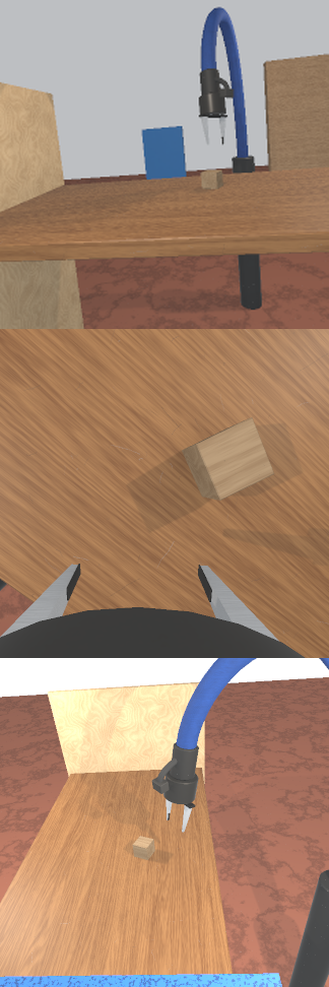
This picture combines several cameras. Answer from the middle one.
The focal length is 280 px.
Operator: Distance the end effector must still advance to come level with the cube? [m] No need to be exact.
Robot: 0.08
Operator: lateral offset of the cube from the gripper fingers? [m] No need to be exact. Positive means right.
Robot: +0.06
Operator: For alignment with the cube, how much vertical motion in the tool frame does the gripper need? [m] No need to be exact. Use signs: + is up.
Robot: +0.04
